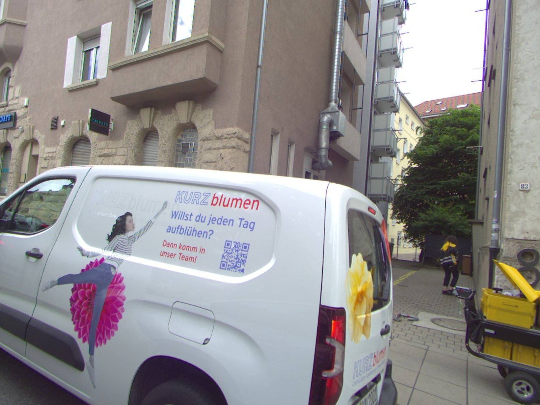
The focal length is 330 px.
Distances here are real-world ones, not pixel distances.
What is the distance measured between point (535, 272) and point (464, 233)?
14.8m

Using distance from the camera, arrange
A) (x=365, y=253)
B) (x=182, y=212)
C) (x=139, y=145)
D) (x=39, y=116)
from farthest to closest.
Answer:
(x=39, y=116) → (x=139, y=145) → (x=182, y=212) → (x=365, y=253)

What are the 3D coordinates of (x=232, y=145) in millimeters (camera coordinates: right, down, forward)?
(-865, -1248, 7604)

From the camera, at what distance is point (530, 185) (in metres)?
4.90

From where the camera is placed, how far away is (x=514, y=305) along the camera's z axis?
12.6 ft

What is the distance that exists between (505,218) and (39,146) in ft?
48.6

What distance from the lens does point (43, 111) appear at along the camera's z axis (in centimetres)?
1240

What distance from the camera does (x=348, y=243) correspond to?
1.58 meters

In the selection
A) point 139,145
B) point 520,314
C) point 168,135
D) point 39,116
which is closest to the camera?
point 520,314

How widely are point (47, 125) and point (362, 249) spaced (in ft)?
45.7

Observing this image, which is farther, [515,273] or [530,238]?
[530,238]

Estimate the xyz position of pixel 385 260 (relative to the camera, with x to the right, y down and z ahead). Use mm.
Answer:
(735, 357, 2156)

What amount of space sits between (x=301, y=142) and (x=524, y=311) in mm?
7623

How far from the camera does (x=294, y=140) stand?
1009 cm

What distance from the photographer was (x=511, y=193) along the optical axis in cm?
502

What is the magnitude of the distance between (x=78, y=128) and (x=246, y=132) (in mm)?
6591

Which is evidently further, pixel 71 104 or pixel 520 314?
pixel 71 104

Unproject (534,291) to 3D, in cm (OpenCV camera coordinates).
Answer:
(294, 96, 380)

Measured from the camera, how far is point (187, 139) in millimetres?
8690

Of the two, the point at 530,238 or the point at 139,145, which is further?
the point at 139,145

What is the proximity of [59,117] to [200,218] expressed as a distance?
12657mm

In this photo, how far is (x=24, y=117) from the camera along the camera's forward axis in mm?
13031

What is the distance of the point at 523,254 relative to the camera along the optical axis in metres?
4.78
